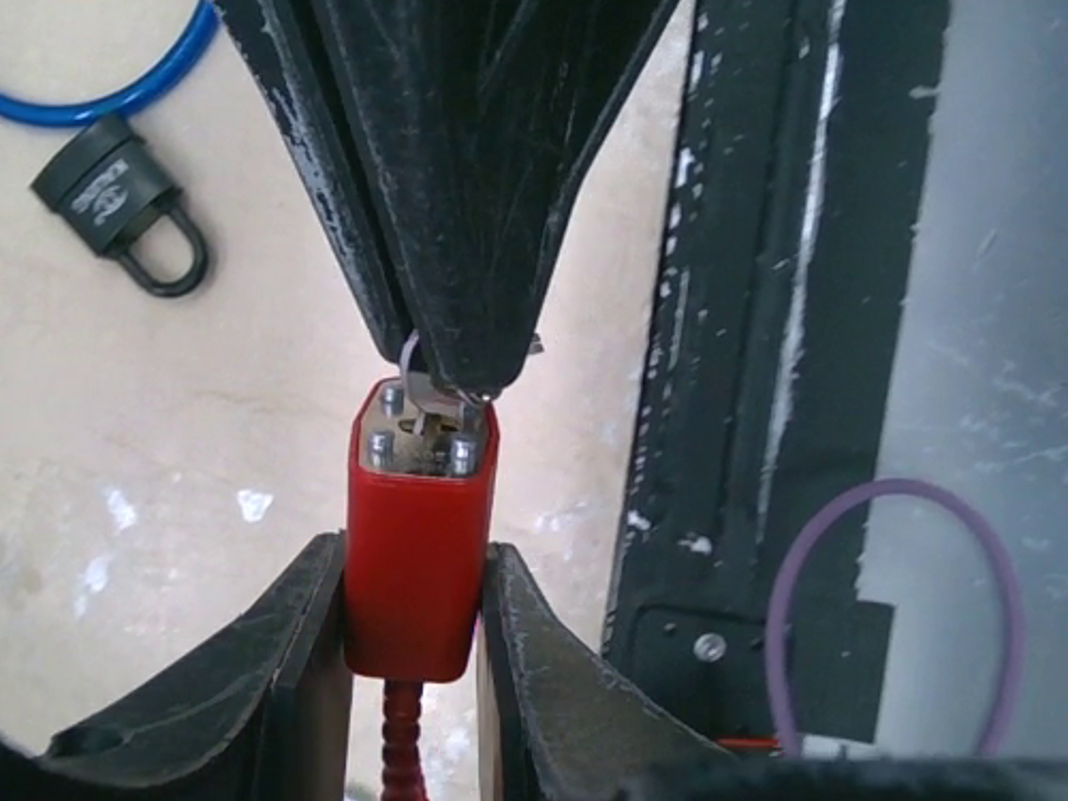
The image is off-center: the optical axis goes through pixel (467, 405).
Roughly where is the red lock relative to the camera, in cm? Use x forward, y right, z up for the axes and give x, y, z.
11.4, -0.5, -0.5

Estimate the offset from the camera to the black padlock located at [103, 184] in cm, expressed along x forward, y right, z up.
43.4, -17.2, 10.5

